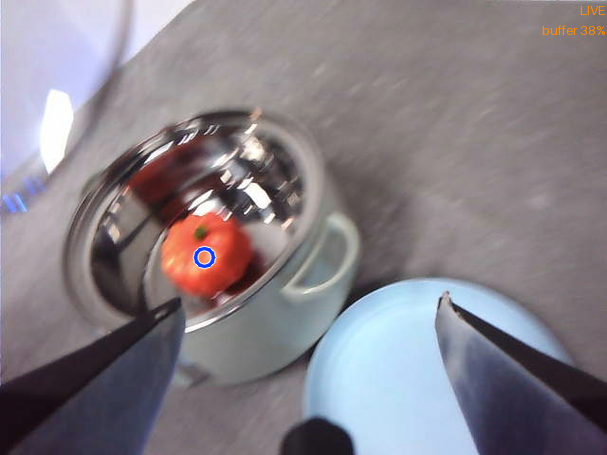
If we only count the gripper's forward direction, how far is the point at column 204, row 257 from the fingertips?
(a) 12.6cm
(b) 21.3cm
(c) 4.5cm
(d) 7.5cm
(b) 21.3cm
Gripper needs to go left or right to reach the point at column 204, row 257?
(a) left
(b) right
(a) left
